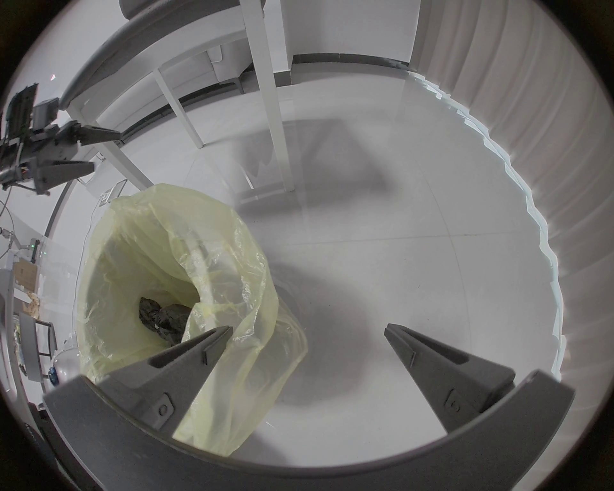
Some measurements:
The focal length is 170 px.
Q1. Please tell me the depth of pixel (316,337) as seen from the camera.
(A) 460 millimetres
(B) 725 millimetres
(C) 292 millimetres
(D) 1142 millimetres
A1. (C) 292 millimetres

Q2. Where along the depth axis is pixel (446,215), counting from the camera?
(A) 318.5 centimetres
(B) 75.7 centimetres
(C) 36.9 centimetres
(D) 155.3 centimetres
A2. (C) 36.9 centimetres

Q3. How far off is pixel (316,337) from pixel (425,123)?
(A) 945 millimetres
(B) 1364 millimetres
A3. (A) 945 millimetres

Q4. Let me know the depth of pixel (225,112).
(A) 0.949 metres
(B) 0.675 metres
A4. (B) 0.675 metres

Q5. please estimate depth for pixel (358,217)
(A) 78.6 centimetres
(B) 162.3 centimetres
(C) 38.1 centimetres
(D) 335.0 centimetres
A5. (C) 38.1 centimetres

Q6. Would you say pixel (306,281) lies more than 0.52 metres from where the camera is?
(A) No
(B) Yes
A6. (A) No

